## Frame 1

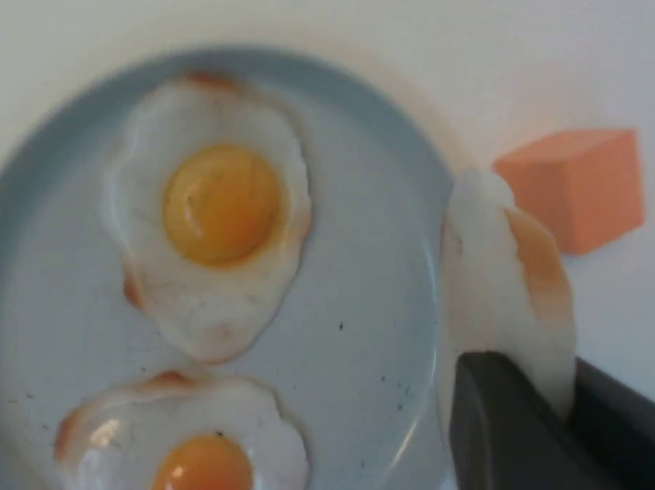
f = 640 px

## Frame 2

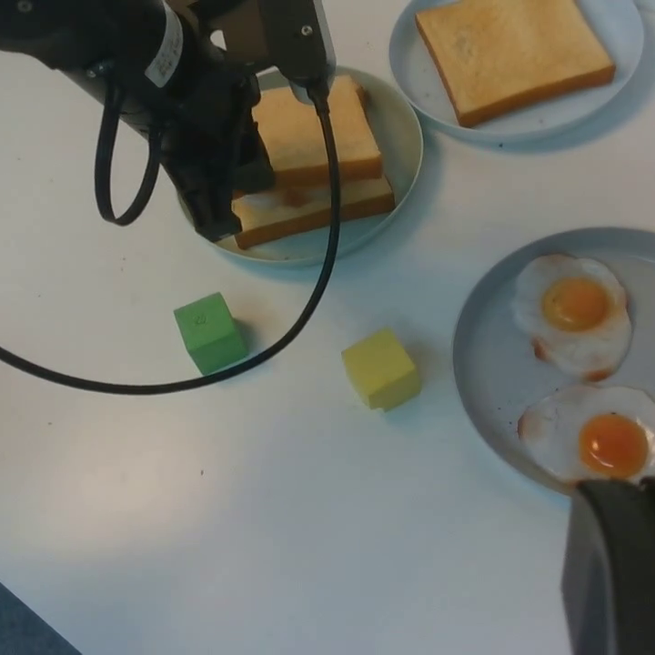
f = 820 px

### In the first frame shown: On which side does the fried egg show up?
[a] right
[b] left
b

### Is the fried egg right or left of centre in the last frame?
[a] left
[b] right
b

